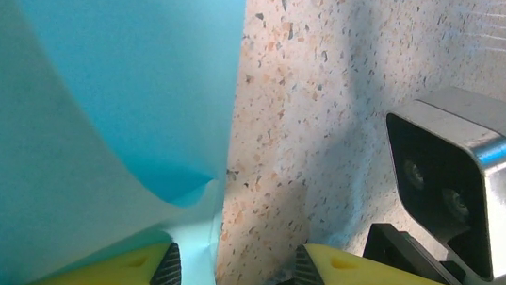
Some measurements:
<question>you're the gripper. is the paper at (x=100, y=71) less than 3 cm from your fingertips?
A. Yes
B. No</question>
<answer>B</answer>
